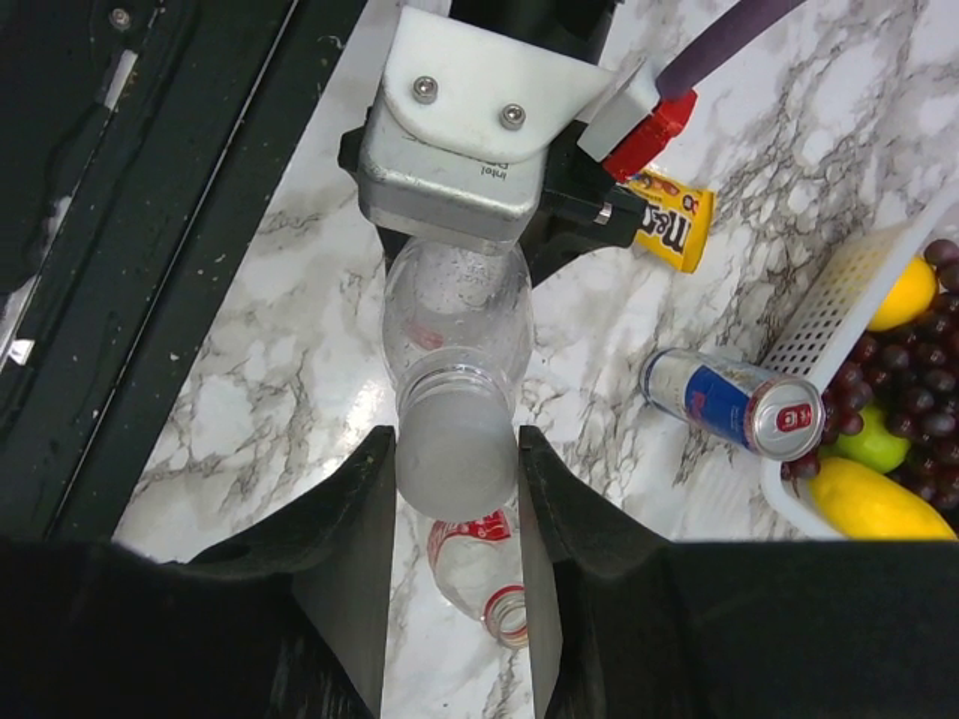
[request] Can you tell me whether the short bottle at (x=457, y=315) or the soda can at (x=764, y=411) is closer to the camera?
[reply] the short bottle
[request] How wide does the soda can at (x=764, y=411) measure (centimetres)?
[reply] 4.9 centimetres
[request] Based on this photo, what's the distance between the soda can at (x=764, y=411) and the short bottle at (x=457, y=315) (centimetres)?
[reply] 25.3 centimetres
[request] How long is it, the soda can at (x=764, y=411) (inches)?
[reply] 5.2 inches
